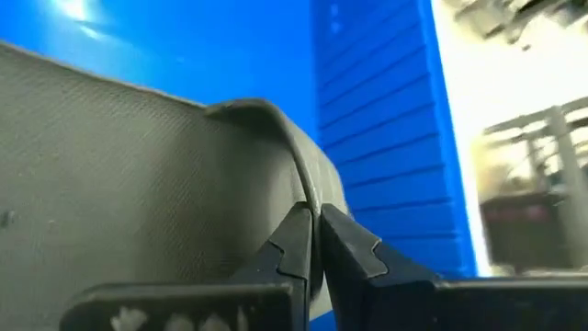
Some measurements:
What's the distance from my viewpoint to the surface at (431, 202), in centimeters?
29.0
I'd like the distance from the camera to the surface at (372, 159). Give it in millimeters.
353
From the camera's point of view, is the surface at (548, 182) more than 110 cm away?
Yes
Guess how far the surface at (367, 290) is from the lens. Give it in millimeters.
61
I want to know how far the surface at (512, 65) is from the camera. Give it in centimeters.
348.9
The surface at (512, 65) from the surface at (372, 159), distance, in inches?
163.7
